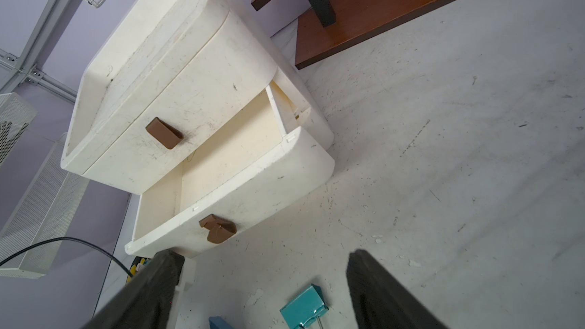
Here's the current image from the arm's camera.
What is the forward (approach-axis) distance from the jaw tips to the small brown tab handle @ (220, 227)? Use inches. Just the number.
4.6
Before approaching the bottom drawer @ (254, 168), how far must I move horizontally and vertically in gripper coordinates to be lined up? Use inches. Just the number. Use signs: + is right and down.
[-0.2, 1.6]
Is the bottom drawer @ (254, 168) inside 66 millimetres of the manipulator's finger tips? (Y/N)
N
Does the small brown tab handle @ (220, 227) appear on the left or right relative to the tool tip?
left
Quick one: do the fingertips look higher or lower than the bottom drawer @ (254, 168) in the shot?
lower
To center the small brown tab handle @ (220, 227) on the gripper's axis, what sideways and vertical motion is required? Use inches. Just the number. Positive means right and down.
[-1.7, 4.3]
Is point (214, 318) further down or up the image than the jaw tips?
down
